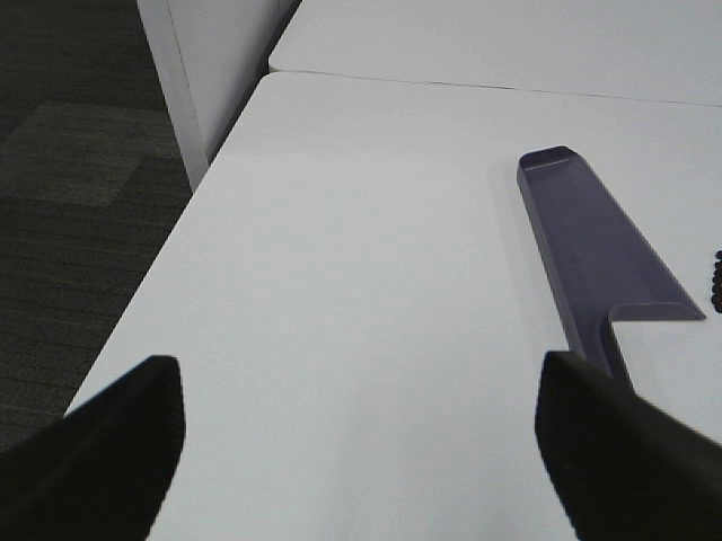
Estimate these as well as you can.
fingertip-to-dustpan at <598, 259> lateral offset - 21cm right
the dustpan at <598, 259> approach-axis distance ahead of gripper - 34cm
